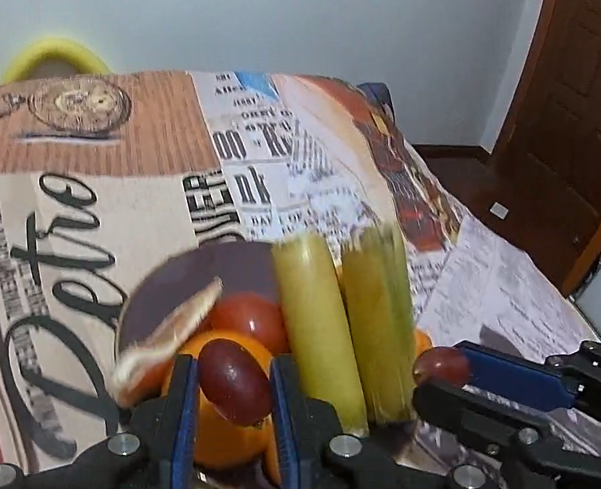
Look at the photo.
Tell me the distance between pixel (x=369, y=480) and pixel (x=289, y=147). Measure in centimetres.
42.2
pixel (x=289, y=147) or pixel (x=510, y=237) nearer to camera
pixel (x=289, y=147)
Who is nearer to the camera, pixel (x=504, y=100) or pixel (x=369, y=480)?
pixel (x=369, y=480)
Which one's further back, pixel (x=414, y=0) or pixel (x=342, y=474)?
pixel (x=414, y=0)
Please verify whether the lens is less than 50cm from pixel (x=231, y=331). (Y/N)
Y
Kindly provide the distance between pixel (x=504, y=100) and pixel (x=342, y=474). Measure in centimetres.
233.8
